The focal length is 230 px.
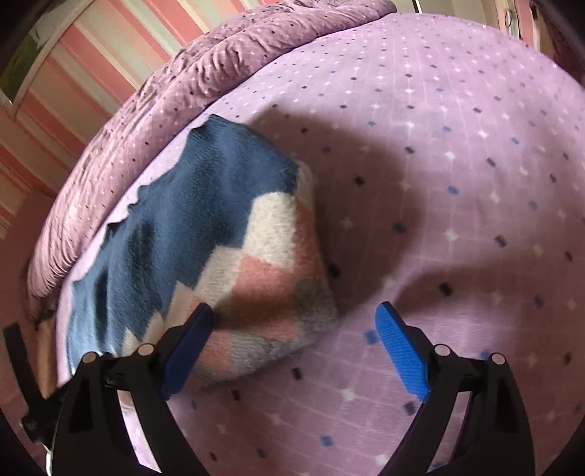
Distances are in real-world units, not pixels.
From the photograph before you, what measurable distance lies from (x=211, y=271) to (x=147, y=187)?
27.8 cm

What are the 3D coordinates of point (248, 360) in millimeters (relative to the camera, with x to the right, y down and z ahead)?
(-25, 66, 111)

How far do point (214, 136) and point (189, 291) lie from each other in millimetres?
170

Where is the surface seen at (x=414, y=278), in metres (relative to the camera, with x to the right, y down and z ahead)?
(0.072, 0.022, 0.120)

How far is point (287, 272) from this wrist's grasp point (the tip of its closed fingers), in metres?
0.033

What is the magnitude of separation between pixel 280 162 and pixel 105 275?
29.2 cm

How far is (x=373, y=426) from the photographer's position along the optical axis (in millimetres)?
89

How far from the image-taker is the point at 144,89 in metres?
0.468

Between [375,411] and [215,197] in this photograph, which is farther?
[215,197]

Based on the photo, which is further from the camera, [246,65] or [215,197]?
[246,65]

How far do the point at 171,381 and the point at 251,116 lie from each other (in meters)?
0.333

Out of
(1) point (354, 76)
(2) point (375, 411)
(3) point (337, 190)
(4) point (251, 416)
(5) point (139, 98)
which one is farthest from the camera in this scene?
(5) point (139, 98)

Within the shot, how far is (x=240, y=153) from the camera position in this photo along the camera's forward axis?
171 millimetres

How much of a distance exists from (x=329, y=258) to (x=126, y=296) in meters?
0.198

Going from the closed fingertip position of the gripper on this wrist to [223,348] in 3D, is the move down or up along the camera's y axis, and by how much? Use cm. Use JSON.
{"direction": "down", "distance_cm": 2.2}

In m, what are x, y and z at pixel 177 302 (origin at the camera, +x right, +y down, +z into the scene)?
(-0.084, 0.045, 0.144)

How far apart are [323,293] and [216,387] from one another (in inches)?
4.70

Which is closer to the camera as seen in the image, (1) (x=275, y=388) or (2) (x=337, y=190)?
(1) (x=275, y=388)

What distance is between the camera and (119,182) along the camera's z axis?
0.436 m

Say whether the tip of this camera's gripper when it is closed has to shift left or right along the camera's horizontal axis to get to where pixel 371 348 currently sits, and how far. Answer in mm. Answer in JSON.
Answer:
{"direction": "right", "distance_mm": 44}

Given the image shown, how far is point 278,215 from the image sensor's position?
11.4 centimetres

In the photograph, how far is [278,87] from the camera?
31.1cm

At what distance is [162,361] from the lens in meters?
0.063

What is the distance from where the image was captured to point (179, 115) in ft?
1.395

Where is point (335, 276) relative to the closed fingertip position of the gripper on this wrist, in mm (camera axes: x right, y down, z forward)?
(27, -13, 15)

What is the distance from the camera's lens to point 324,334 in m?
0.131

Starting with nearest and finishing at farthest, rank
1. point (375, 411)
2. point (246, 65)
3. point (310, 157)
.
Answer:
point (375, 411) < point (310, 157) < point (246, 65)
